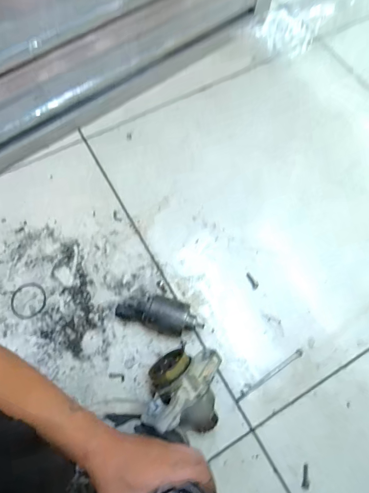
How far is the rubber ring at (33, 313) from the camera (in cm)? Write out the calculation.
Edges: (27, 282), (27, 319)
True size ≈ 6.2 cm
Size in the image = 319 - 282 = 37 px
Focal length ≈ 320 px
Distance = focal length * true size / size in the image = 320 * 6.2 / 37 = 53.6 cm
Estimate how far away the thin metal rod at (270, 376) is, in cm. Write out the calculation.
Edges: (236, 399), (302, 350)
True size ≈ 12.6 cm
Size in the image = sqrt((302 - 236)^2 + (399 - 350)^2) = 82 px
Distance = focal length * true size / size in the image = 320 * 12.6 / 82 = 49.2 cm
